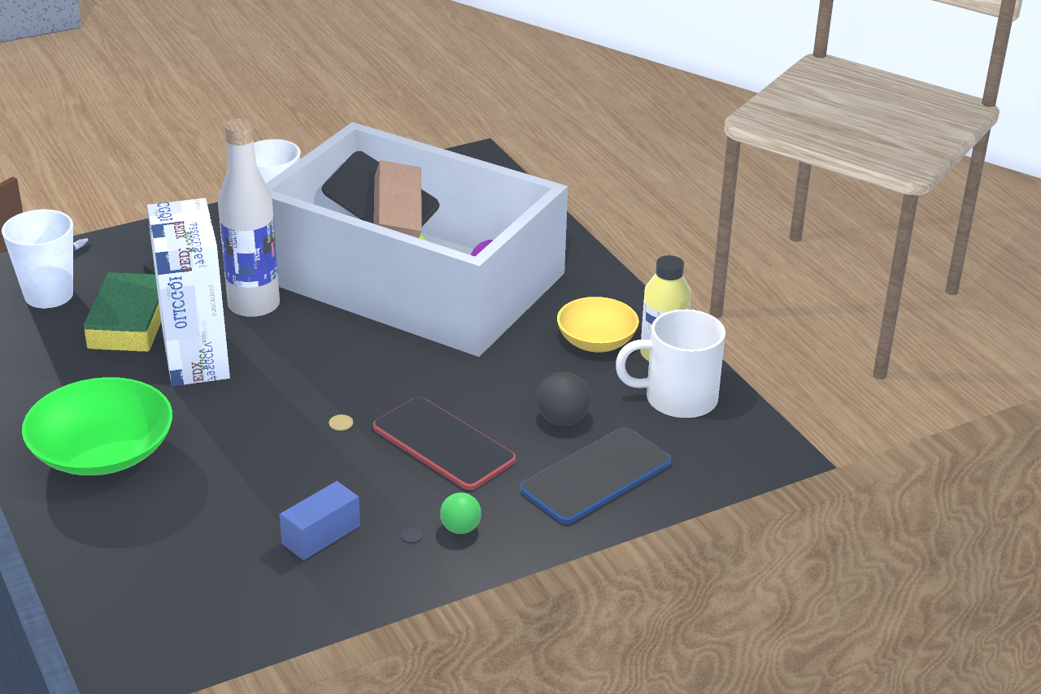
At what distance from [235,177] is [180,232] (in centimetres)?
11.9

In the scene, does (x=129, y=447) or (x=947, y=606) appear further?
(x=129, y=447)

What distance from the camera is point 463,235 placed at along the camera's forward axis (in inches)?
81.91

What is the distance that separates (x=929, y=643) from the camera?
1126 millimetres

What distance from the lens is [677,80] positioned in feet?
15.008

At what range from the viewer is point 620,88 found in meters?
4.526

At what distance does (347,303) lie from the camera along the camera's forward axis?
1.969 metres

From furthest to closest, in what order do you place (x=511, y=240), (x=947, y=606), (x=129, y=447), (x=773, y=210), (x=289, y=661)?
1. (x=773, y=210)
2. (x=511, y=240)
3. (x=129, y=447)
4. (x=947, y=606)
5. (x=289, y=661)

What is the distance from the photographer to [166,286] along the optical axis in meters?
1.777

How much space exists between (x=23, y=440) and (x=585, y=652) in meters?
0.929

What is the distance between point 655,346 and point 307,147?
2576mm

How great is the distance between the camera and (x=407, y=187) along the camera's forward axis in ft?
6.448

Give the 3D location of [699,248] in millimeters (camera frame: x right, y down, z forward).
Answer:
(407, -224, 3885)

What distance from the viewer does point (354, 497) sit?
164.5 cm

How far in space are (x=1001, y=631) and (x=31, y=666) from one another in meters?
0.754

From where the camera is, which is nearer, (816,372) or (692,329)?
(692,329)

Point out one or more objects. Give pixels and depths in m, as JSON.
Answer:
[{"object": "phone", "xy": [444, 443], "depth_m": 1.766}, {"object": "cup", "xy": [41, 255], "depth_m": 1.917}]

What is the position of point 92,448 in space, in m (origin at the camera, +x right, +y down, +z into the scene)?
(-0.439, 0.105, 1.754)
